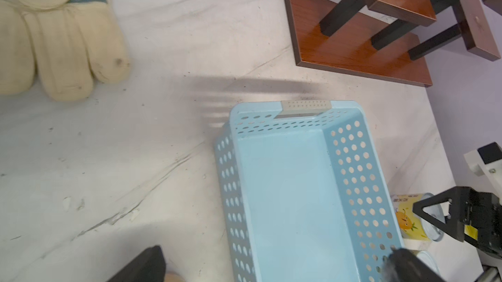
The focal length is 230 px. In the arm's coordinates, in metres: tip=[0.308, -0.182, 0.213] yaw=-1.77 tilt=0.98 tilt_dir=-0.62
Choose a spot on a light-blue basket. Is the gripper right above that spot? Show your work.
Light-blue basket: pixel (358, 176)
Where the gripper would land: (185, 244)
Gap right in the picture ≈ 0.225 m
Gap up in the picture ≈ 0.081 m
Picture right, in the arm's axes = (cos(yaw), sin(yaw)) = (cos(-1.77), sin(-1.77)) = (-0.198, -0.980)
Picture up, in the arm's axes = (-sin(yaw), cos(yaw)) = (0.980, -0.198)
Move = gap right · picture right + gap up · picture up = 0.225 · (-0.198, -0.980) + 0.081 · (0.980, -0.198) = (0.035, -0.237) m
New position = tip + move = (0.308, -0.182) + (0.035, -0.237) = (0.343, -0.419) m
Length of the move = √(0.035² + (-0.237)²) = 0.240 m
Lined up (within 0.02 m)? 0.240 ≥ 0.02, so no
